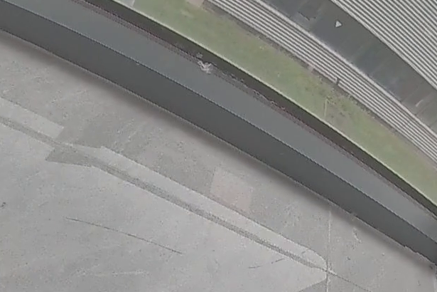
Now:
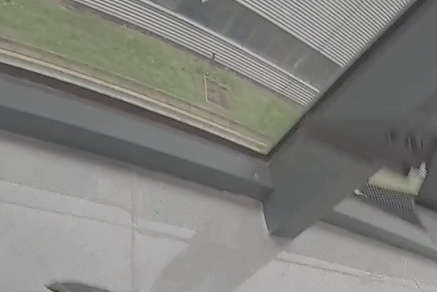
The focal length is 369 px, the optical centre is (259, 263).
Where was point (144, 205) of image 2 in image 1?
[336, 248]
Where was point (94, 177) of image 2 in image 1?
[293, 206]
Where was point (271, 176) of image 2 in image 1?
out of view
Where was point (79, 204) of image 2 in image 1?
[278, 234]
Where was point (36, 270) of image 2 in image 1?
out of view
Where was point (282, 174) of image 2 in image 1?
out of view
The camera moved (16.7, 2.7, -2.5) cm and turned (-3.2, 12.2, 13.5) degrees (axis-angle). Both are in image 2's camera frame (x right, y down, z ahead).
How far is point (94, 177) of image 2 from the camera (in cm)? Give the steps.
In image 1: (293, 206)
Lens distortion: too large to triangulate
Estimated depth ≈ 52.6 cm
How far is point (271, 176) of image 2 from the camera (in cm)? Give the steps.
In image 1: out of view, so can't triangulate
Estimated depth ≈ 71.8 cm
